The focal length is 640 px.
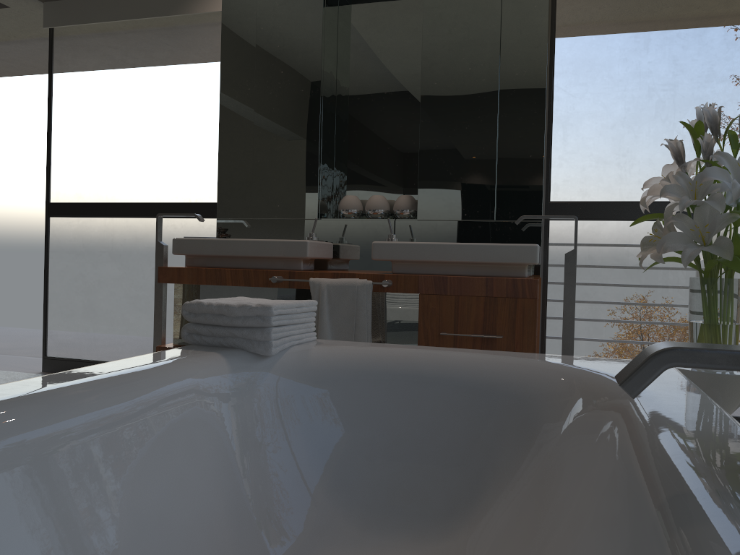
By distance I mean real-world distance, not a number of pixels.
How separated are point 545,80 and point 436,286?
3.90ft

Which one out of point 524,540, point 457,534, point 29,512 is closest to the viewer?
point 29,512

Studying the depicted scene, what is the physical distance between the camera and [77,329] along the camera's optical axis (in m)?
6.48

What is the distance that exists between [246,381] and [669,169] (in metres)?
1.41

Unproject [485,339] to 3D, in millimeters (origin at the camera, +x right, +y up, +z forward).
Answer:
(498, -293, 2752)

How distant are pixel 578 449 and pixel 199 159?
5459 millimetres

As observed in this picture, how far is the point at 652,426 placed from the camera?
3.52ft

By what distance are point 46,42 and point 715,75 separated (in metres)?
5.27

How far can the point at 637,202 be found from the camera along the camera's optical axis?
303 centimetres

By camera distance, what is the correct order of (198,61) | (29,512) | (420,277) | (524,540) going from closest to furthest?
(29,512) → (524,540) → (420,277) → (198,61)

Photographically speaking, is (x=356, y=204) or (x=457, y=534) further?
(x=356, y=204)

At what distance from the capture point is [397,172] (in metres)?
3.56

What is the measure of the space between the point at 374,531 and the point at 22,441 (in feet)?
2.97

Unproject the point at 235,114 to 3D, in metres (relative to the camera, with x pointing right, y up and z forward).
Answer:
(-0.76, 0.88, 3.61)

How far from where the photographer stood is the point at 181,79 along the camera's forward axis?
6343mm

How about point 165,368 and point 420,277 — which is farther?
point 420,277

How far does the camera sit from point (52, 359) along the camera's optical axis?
4071mm

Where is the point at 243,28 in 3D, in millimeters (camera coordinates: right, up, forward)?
(-711, 1359, 3590)

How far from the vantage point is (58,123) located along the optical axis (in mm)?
6744

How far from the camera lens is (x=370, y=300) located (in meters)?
2.81

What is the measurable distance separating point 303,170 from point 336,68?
26.0 inches

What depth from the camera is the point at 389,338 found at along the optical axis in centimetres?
293

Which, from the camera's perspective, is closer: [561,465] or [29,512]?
[29,512]
